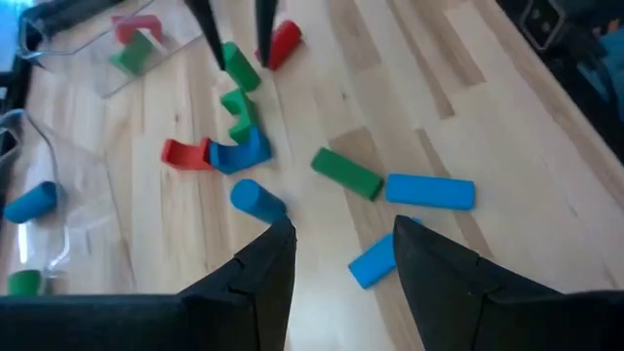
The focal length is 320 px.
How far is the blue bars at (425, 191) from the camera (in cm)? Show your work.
True size ~ 7.8 cm
Edge pixels: (385, 187), (475, 196)
Size in pixels = sqrt((475 - 385)**2 + (196 - 187)**2) = 90 px
Distance = focal length * true size / size in pixels = 320 * 7.8 / 90 = 27.7 cm
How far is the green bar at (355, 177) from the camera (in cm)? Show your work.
True size ~ 7.7 cm
Edge pixels: (316, 155), (380, 191)
Size in pixels = sqrt((380 - 316)**2 + (191 - 155)**2) = 73 px
Distance = focal length * true size / size in pixels = 320 * 7.7 / 73 = 33.8 cm
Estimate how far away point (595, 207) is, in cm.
25.8
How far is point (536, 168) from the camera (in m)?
0.28
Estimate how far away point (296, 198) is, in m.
0.34
